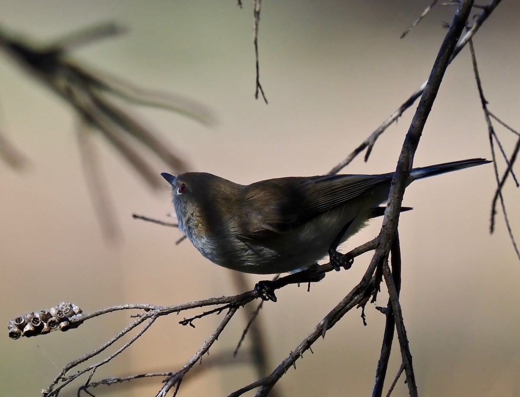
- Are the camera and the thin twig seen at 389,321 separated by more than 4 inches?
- Yes
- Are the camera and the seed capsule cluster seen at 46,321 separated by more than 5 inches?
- Yes
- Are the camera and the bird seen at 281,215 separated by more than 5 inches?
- Yes
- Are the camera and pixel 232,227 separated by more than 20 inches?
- No
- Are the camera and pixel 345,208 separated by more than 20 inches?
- No
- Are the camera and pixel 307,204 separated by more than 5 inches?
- Yes
